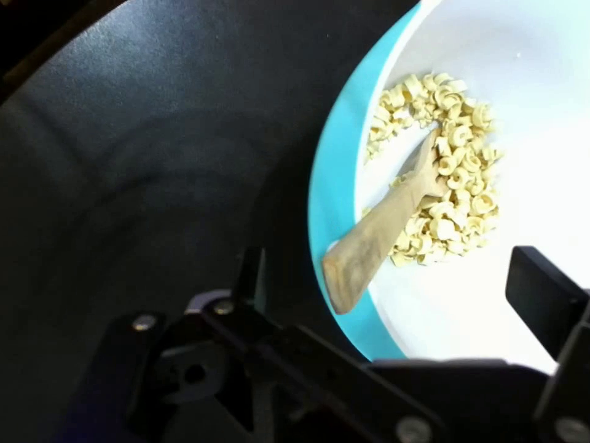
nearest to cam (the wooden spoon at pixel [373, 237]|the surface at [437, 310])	The wooden spoon at pixel [373, 237].
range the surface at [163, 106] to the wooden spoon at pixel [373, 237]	20 centimetres.
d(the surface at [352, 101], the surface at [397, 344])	13 centimetres.
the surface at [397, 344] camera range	25 centimetres.
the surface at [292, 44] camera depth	36 centimetres.
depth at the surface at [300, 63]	37 centimetres.
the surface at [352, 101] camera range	22 centimetres.
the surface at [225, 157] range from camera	35 centimetres.
